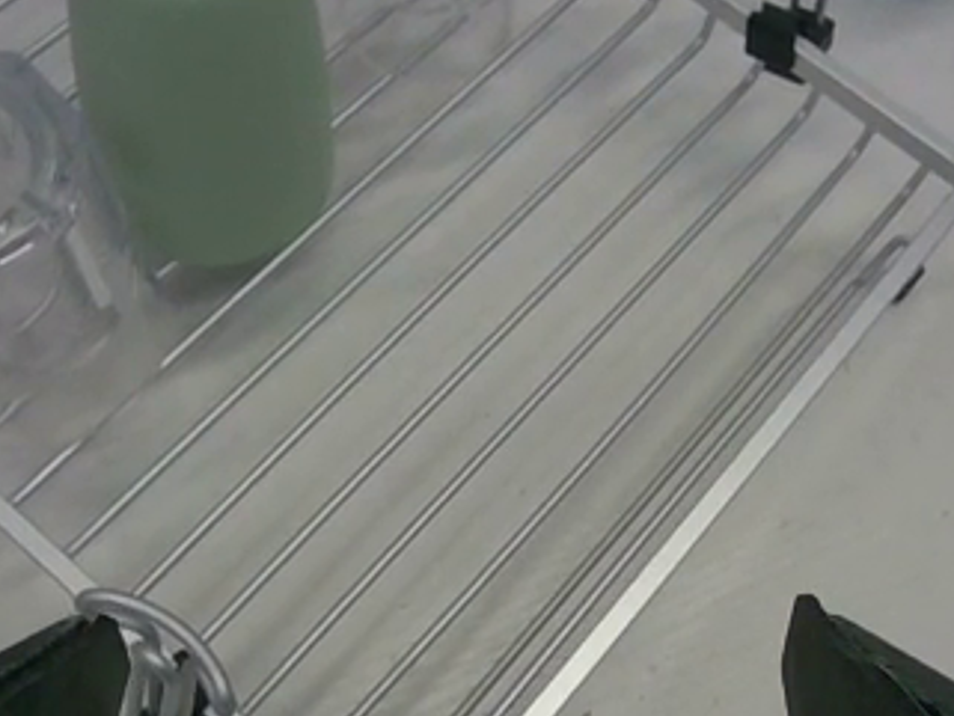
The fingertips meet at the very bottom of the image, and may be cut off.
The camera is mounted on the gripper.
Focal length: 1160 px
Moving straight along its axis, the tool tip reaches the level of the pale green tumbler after 201 mm.
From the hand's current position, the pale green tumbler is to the left.
